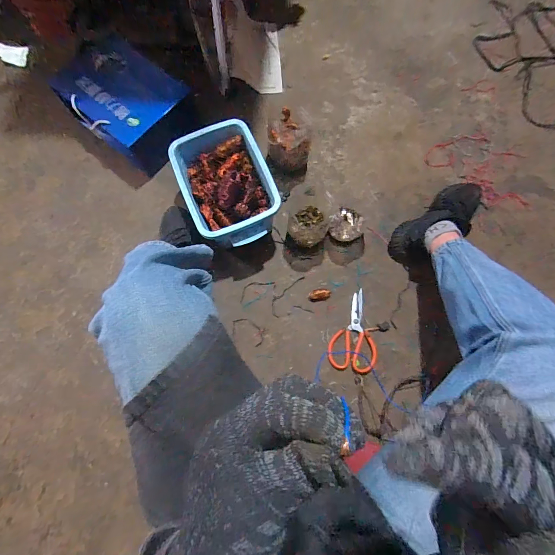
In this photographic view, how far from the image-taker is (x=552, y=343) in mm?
433

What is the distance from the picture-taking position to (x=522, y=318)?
47.5cm

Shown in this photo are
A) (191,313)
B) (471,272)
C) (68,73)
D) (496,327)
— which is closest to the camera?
(191,313)

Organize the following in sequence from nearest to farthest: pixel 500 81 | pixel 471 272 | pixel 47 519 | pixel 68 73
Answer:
pixel 471 272
pixel 47 519
pixel 68 73
pixel 500 81

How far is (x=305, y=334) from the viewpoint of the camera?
808 millimetres

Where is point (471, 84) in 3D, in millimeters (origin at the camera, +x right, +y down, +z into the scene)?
(560, -558, 953)

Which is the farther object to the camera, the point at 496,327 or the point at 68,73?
the point at 68,73

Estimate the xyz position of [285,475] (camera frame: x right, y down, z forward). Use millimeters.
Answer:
(4, 100, 164)

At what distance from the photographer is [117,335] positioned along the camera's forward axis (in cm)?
35.5

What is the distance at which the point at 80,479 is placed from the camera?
72.7cm

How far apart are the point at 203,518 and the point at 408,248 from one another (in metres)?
0.755

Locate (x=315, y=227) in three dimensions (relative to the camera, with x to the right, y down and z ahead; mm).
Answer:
(93, -124, 814)

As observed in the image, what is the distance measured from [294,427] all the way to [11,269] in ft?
3.301

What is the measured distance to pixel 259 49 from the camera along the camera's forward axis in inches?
37.32

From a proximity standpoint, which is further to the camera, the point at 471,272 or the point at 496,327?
the point at 471,272

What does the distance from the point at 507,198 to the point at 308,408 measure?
98.9cm

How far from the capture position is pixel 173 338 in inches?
14.24

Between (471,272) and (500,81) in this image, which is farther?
(500,81)

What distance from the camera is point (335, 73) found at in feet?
3.276

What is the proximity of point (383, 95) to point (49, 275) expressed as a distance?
1.044m

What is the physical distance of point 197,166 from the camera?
801 mm

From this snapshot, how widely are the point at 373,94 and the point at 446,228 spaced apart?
0.510 meters

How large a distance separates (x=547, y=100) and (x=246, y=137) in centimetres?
84.8
